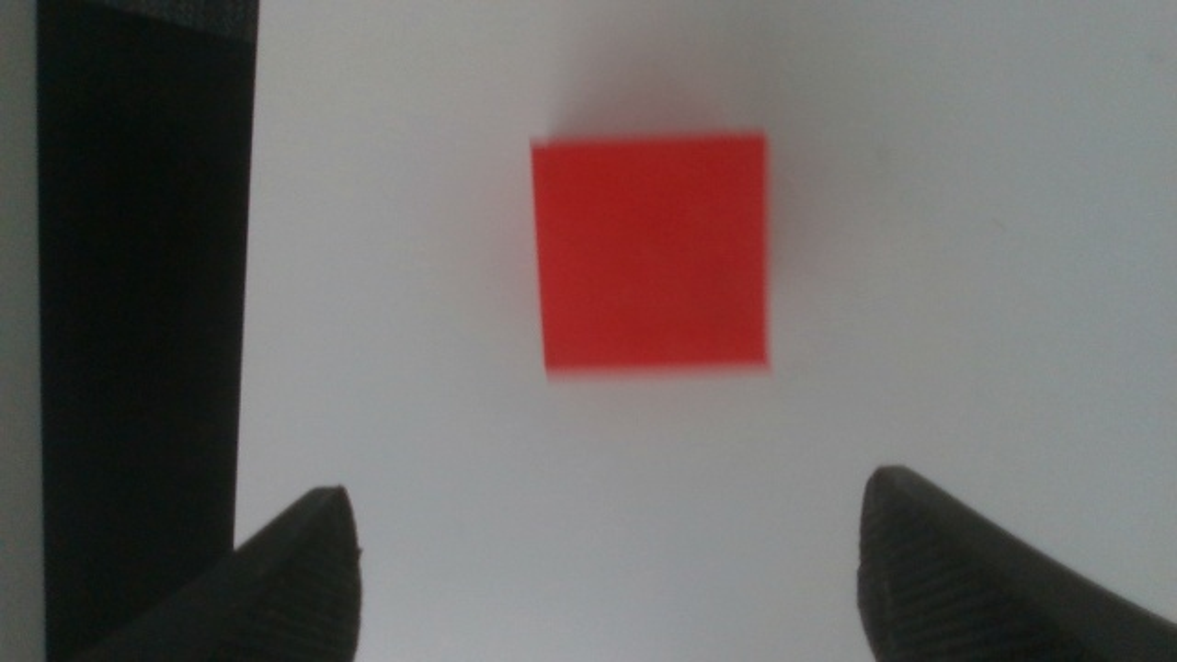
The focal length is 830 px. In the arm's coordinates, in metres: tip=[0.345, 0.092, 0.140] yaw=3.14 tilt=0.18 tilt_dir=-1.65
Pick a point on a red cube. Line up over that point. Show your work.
Red cube: pixel (651, 205)
Going straight down, the gripper lands at: (598, 368)
Offset right in the picture ≈ 0.011 m
Offset up in the picture ≈ 0.047 m
Picture right, in the arm's axes = (cos(yaw), sin(yaw)) = (cos(3.14), sin(3.14)) = (-1.000, 0.002)
Picture up, in the arm's axes = (-sin(yaw), cos(yaw)) = (-0.002, -1.000)
Move = offset right * picture right + offset up * picture up = 0.011 * (-1.000, 0.002) + 0.047 * (-0.002, -1.000) = (-0.011, -0.047) m
Target = tip + move = (0.345, 0.092) + (-0.011, -0.047) = (0.334, 0.045) m
Distance to move = sqrt((-0.011)^2 + (-0.047)^2) = 0.048 m
Lined up to begin with (within 0.02 m)? 0.048 >= 0.02, so no
